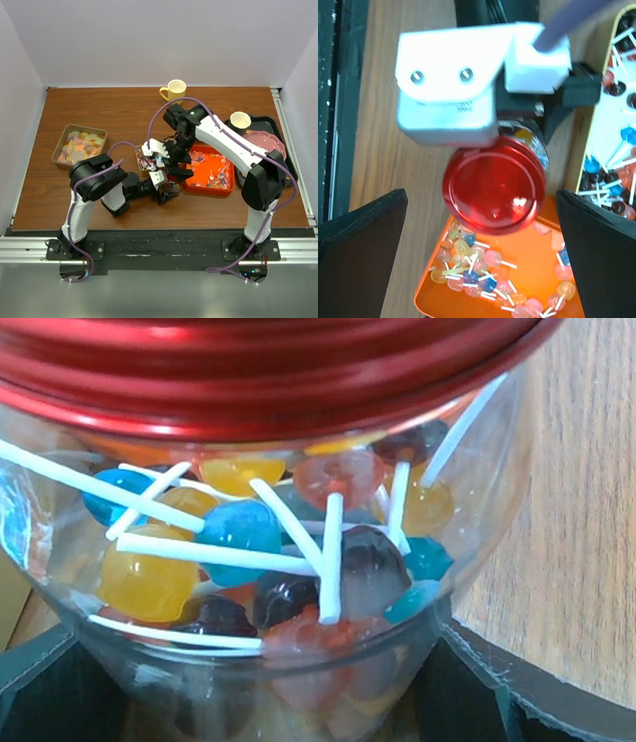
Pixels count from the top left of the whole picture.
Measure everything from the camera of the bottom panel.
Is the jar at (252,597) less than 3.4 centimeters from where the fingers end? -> no
